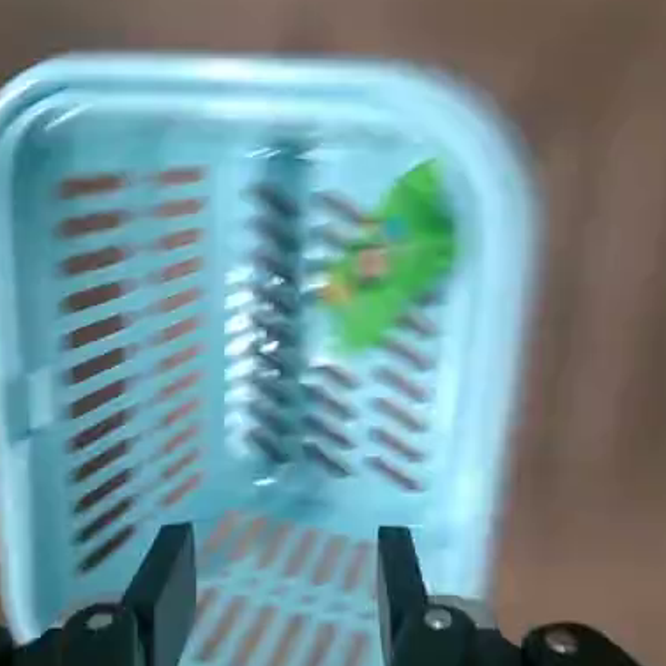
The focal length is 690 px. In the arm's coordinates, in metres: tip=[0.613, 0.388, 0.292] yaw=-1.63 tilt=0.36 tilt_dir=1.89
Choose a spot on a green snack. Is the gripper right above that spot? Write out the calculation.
Green snack: at (400, 258)
Where the gripper would land: (468, 297)
Gap right in the image ≈ -0.035 m
Gap up in the image ≈ 0.027 m
Image right, in the arm's axes = (cos(yaw), sin(yaw)) = (cos(-1.63), sin(-1.63)) = (-0.059, -0.998)
Image up, in the arm's axes = (-sin(yaw), cos(yaw)) = (0.998, -0.059)
Move = gap right × image right + gap up × image up = -0.035 × (-0.059, -0.998) + 0.027 × (0.998, -0.059) = (0.029, 0.033) m
Goal = tip + move = (0.613, 0.388) + (0.029, 0.033) = (0.642, 0.421) m
Length of the move = √(0.029² + 0.033²) = 0.044 m
Lined up (within 0.02 m)? 0.044 ≥ 0.02, so no
